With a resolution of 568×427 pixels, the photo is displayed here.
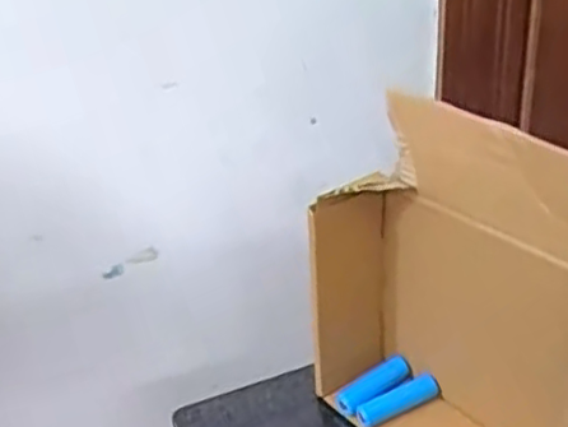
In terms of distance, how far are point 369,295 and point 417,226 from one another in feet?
0.180

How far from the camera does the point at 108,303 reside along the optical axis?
29.04 inches

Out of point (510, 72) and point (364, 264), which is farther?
point (510, 72)

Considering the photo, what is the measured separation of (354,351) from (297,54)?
0.326 metres

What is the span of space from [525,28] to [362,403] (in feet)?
1.318

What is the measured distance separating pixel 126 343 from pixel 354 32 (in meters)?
0.355

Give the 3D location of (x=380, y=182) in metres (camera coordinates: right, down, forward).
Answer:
(0.050, -0.016, 0.436)

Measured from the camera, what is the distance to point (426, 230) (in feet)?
1.502

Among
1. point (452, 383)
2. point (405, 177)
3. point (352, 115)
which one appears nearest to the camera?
point (405, 177)

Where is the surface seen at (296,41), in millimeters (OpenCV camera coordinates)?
(10, -149, 727)

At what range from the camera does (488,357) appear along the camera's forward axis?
1.583 ft

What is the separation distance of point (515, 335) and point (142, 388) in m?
0.422

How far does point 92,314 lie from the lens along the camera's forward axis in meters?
0.740

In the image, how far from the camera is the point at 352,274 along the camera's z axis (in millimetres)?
475

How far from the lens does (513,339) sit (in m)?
0.471

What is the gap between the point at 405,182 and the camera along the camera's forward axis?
0.439 meters

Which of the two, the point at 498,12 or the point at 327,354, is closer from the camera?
the point at 327,354

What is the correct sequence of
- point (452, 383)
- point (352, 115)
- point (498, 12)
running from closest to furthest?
point (452, 383), point (498, 12), point (352, 115)

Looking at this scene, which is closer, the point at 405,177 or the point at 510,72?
the point at 405,177

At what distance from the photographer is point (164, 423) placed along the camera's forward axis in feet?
2.610

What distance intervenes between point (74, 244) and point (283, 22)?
0.256 m

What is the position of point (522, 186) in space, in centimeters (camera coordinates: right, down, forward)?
(11.7, -1.3, 41.6)

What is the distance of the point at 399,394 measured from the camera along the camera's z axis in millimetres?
480
